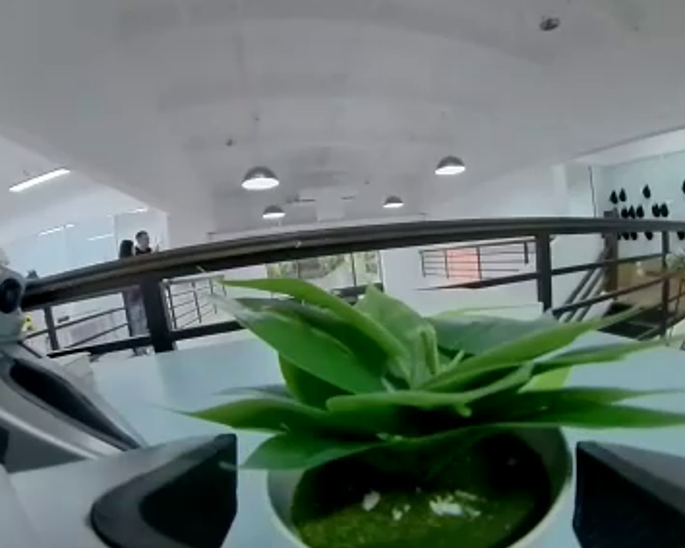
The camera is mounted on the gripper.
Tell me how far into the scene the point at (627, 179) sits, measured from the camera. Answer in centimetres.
It's roughly 355.2 centimetres from the lens.
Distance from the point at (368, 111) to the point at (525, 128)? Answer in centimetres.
The distance is about 255.7 centimetres.
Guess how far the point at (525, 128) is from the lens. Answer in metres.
That's 3.865 metres.
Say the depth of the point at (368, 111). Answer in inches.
Estimated at 179.4 inches.
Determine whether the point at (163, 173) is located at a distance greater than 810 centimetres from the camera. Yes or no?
no
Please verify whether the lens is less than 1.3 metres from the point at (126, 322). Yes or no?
no
